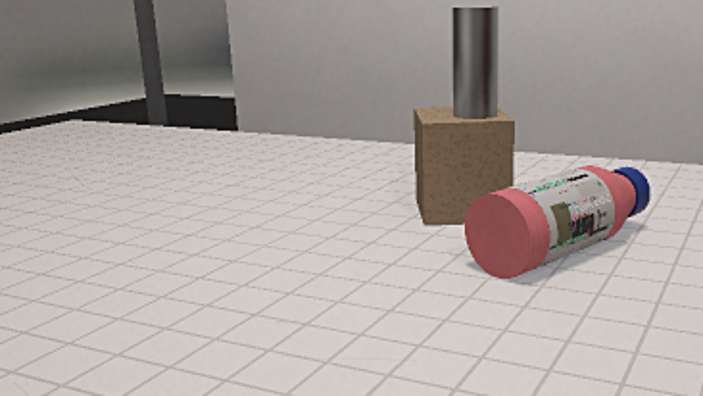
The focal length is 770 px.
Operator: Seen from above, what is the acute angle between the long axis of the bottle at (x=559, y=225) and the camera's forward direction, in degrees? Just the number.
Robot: 52
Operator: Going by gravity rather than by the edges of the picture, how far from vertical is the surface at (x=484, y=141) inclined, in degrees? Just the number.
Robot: 0
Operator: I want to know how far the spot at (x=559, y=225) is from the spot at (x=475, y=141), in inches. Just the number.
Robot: 4
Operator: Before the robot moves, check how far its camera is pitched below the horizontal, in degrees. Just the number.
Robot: 15
